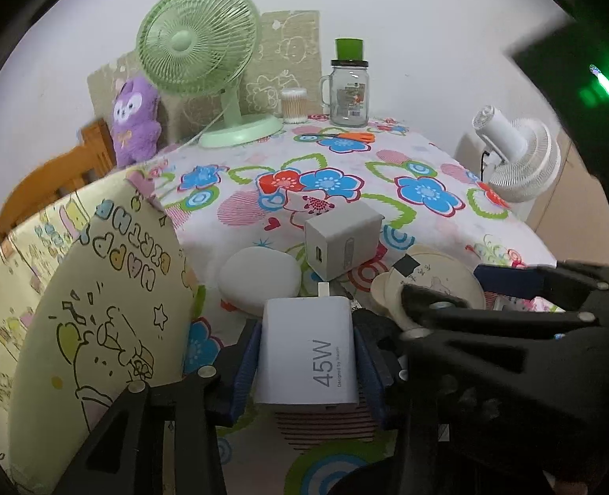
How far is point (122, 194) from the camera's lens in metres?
0.09

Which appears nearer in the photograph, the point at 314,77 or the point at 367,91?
the point at 367,91

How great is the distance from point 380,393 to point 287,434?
0.06m

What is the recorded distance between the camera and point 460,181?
0.27 metres

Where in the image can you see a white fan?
[516,158]

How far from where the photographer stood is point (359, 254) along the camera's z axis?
0.16 m

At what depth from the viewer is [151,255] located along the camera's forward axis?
103mm

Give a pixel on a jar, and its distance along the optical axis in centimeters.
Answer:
(348, 95), 38.8 centimeters

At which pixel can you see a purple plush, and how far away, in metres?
(135, 119), 0.370 metres

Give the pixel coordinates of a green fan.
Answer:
(200,59)

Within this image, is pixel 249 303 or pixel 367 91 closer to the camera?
pixel 249 303

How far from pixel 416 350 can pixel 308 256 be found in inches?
4.30

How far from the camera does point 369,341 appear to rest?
9.1 cm

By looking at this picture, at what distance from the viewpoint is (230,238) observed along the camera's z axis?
0.661ft

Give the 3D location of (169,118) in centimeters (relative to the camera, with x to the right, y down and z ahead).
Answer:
(-33.0, -32.4, 46.9)

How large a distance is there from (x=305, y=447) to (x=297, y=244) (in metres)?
0.14

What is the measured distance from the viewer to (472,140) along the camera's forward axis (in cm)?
60.2

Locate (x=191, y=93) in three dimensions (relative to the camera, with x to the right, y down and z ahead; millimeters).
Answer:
(-185, -257, 311)

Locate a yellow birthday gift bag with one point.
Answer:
(86, 285)

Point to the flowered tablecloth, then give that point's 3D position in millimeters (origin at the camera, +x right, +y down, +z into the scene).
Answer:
(421,194), at (128, -60, 240)

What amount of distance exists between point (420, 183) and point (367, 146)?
123mm

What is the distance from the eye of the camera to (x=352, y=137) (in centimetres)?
37.8

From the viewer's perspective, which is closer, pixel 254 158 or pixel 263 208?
pixel 263 208
